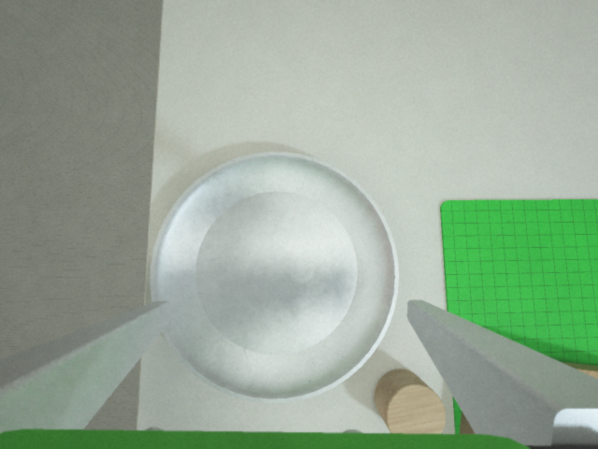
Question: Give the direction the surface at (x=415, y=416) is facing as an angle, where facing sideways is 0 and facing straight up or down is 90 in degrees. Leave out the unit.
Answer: 90

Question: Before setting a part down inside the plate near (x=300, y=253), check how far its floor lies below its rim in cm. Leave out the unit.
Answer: 1.4

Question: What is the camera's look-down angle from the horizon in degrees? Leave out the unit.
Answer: 84

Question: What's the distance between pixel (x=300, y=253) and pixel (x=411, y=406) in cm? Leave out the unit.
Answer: 14.3

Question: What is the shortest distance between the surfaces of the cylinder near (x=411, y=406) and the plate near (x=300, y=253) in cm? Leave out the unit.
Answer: 2.6

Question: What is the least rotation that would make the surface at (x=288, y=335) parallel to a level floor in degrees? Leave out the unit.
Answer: 0

